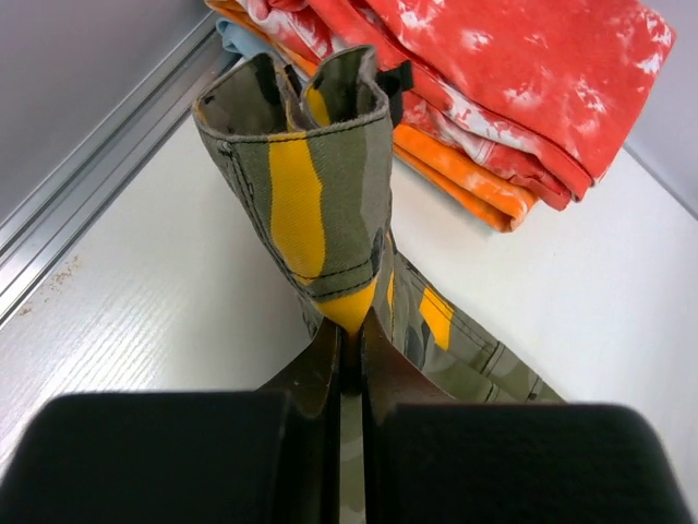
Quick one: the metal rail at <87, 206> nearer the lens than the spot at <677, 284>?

yes

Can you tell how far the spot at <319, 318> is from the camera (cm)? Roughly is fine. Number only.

13

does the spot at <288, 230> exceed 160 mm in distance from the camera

no

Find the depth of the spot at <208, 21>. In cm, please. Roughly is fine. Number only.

36

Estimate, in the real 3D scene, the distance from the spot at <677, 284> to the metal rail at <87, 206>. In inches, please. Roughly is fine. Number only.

26

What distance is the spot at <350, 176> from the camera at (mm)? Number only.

85

